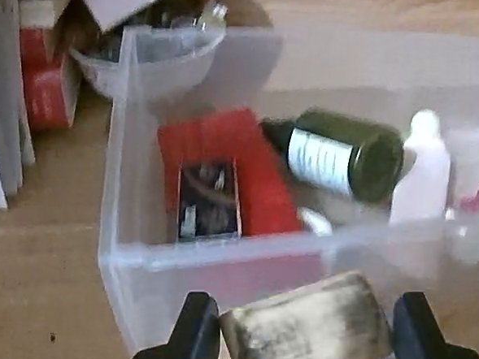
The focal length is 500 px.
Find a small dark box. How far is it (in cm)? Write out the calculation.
Position in the image: (206, 185)
Edge pixels: (178, 202), (238, 198)
Size in pixels = √((238 - 178)² + (202 - 198)²) = 60 px
Physical size ≈ 2.7 cm
Depth = focal length · physical size / size in pixels = 500 · 2.7 / 60 = 22.5 cm
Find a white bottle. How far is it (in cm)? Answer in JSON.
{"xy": [423, 188], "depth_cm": 27.0}
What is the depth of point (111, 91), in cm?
29.8
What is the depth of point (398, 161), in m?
0.260
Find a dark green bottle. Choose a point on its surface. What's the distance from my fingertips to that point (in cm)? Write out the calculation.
Where the fingertips would meet: pixel (305, 310), depth ≈ 13.1 cm
Dark green bottle: pixel (346, 156), depth ≈ 24.3 cm
Forward = object depth - fingertip depth = 24.3 - 13.1 = 11.2 cm
Right of the fingertips ≈ 2.0 cm
Down from the fingertips ≈ -4.6 cm
Total distance = √(forward² + right² + down²) = √(11.2² + 2.0² + (-4.6)²) = 12.3 cm
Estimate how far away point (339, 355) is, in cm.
11.4
